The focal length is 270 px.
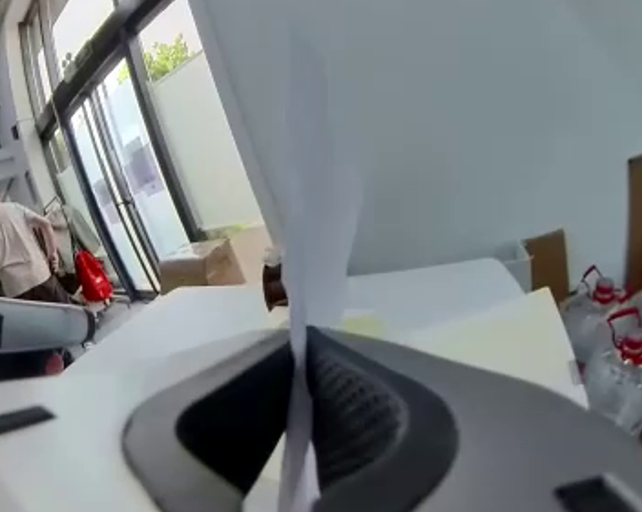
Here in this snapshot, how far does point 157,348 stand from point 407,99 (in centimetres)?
120.7

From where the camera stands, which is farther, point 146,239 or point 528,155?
point 146,239

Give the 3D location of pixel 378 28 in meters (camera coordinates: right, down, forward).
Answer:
(0.247, -0.864, 0.832)

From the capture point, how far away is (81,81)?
1.871 metres

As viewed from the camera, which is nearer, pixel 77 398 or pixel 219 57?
pixel 77 398

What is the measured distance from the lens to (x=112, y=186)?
2.352 meters

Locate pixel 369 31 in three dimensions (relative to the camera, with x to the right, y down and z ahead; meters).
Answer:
(0.212, -0.860, 0.850)

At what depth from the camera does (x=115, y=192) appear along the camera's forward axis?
2.352 m

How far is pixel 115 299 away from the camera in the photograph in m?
3.198

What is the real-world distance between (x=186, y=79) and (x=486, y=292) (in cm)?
213.6

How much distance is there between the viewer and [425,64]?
0.854 m

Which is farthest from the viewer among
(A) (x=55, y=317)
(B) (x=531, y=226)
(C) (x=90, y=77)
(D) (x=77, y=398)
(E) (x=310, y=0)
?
(C) (x=90, y=77)

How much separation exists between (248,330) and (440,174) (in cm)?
91.3

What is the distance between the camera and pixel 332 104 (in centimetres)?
104.5

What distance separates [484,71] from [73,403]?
5.370ft

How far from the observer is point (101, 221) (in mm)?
2790

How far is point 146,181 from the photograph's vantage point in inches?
85.41

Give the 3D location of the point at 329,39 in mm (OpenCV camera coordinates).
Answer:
(52, -878, 907)

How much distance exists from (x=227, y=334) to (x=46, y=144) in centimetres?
477.5

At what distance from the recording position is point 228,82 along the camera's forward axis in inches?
44.21

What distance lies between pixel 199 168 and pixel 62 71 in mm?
2361

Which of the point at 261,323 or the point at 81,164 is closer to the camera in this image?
the point at 261,323

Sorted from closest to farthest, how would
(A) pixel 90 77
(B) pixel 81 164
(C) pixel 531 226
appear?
(C) pixel 531 226, (A) pixel 90 77, (B) pixel 81 164
